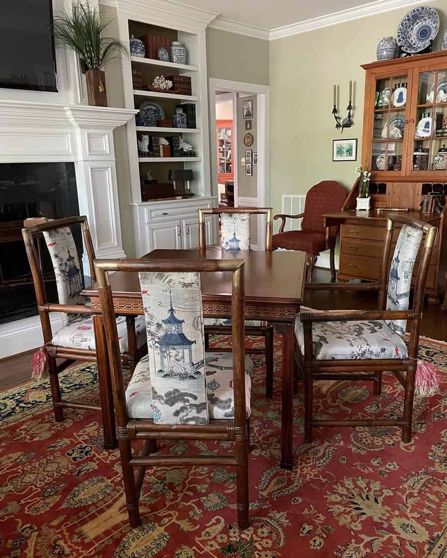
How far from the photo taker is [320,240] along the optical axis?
4570mm

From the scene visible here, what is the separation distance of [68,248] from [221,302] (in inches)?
41.5

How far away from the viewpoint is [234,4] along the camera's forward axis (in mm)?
4227

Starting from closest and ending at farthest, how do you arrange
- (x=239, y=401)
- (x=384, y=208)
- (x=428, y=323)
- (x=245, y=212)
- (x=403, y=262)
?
1. (x=239, y=401)
2. (x=403, y=262)
3. (x=245, y=212)
4. (x=428, y=323)
5. (x=384, y=208)

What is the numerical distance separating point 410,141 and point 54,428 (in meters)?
3.74

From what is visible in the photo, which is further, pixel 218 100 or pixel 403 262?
pixel 218 100

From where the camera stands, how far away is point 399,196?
4266mm

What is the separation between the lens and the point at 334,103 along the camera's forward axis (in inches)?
193

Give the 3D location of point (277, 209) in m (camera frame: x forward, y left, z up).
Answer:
(5.76, -0.70, 0.91)

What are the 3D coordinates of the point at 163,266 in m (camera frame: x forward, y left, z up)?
(1.27, 0.17, 0.04)

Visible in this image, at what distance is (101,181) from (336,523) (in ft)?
10.3

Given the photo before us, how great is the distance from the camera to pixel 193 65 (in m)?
4.60

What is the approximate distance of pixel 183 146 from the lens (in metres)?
4.78

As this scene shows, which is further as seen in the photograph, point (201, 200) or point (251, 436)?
point (201, 200)

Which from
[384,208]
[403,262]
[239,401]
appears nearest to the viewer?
[239,401]

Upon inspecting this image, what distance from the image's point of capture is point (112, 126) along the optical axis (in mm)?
3754

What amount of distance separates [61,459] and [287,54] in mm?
4932

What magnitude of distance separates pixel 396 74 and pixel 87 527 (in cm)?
424

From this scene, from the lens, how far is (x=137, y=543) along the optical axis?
1551 millimetres

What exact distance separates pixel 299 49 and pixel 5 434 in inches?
192

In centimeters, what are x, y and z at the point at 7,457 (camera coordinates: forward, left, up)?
(204, 99, -82)

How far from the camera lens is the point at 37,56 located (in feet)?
10.6

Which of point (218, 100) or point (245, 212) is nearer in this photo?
point (245, 212)
